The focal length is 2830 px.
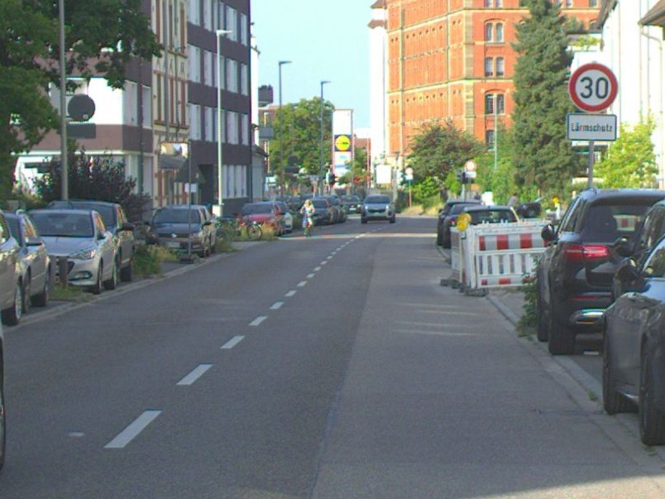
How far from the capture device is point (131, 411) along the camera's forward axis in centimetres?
1983

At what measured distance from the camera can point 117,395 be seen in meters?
21.6

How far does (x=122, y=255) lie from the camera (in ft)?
160

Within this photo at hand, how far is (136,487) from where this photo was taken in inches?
583

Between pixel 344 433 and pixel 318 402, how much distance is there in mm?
2668

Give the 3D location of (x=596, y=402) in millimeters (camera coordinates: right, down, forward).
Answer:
(1969, 1130, 21058)

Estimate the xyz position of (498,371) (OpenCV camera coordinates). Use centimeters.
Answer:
(143, 105, 2448)

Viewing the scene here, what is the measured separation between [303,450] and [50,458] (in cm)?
151

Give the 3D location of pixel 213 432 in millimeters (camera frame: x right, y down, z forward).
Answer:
(-760, 1164, 18186)

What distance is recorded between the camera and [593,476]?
608 inches

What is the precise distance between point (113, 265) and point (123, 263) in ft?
0.56

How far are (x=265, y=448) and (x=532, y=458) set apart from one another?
1.68m

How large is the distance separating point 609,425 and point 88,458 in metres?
4.06

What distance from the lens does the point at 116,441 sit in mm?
17494

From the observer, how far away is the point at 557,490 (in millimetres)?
14650

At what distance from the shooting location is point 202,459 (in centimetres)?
1628

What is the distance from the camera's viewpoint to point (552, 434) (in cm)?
1802
